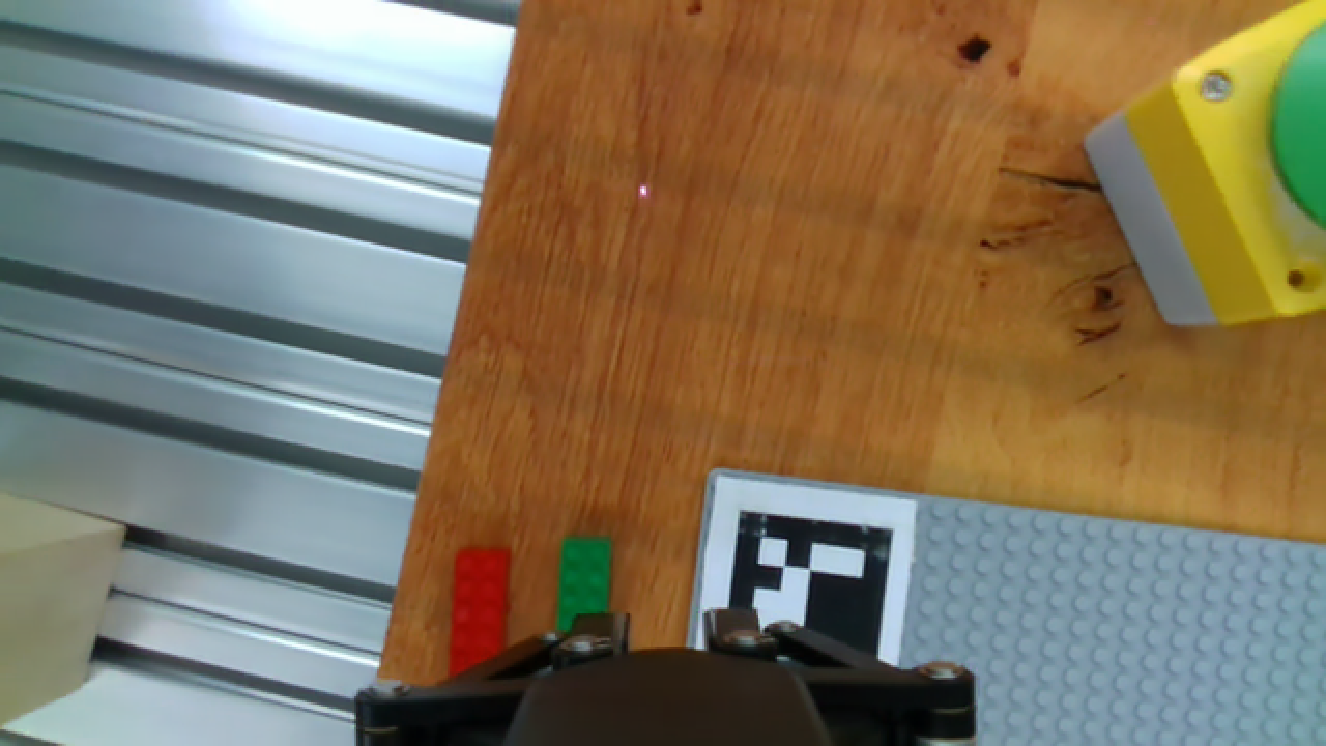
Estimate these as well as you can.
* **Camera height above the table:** 310 millimeters.
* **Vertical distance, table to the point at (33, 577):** 42 millimeters.
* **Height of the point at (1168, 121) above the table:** 55 millimeters.
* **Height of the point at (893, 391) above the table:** 0 millimeters.
